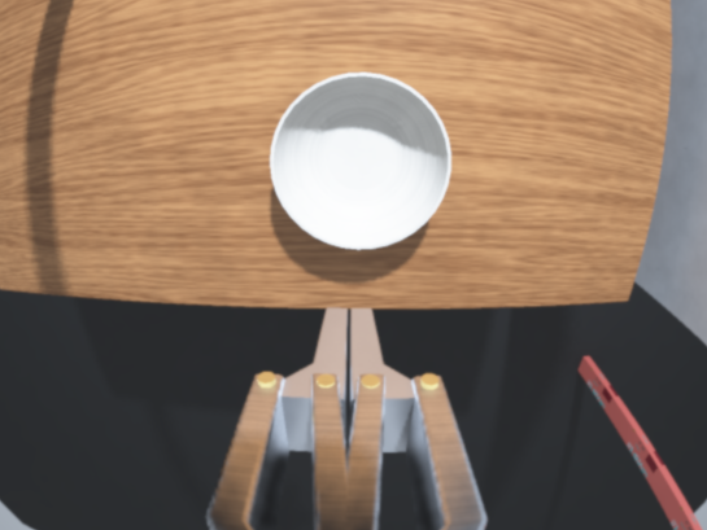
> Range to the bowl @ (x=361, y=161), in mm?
396 mm
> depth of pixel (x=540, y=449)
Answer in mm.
1650 mm
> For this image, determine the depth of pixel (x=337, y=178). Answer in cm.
40.4 cm
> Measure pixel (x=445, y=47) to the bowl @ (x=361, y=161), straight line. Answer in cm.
15.6 cm
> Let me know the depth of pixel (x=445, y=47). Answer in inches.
13.6 in
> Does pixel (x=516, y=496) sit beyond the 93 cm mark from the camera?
Yes
